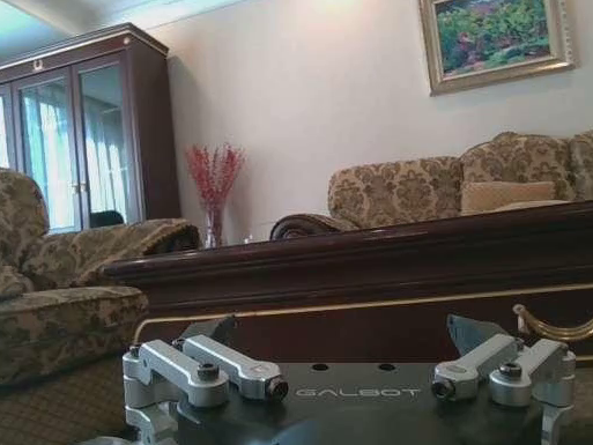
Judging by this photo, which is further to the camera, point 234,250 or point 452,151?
point 452,151

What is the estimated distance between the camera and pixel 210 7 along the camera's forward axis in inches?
127.41

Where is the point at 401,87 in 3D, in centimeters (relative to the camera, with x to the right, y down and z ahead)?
(65.2, -83.8, 276.2)

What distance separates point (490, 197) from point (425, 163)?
0.401 m

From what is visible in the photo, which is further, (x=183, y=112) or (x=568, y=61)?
(x=183, y=112)

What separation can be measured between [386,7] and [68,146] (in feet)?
7.441

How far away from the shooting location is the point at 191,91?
326.1 cm

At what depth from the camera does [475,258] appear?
59.6 cm

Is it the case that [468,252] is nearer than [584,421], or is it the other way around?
[468,252]

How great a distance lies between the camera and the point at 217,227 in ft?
9.711

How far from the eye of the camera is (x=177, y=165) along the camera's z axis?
3.262 metres

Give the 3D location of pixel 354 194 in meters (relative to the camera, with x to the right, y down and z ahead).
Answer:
(0.326, -0.156, 2.523)

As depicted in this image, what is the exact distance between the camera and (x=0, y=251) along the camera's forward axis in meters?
1.548

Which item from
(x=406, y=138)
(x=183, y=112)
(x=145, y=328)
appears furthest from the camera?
(x=183, y=112)

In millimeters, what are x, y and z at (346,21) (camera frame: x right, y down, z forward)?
(323, -1303, 2899)

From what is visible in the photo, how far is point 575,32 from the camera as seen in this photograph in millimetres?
2446

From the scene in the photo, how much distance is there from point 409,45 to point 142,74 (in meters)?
1.738

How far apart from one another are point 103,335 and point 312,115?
2.105 m

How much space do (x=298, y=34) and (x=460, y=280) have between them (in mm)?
2753

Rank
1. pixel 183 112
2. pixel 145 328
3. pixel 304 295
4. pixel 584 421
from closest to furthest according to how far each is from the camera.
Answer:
1. pixel 304 295
2. pixel 145 328
3. pixel 584 421
4. pixel 183 112

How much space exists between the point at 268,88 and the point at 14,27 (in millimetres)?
1885

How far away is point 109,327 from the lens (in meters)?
1.212

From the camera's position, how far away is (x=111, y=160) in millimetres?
3007
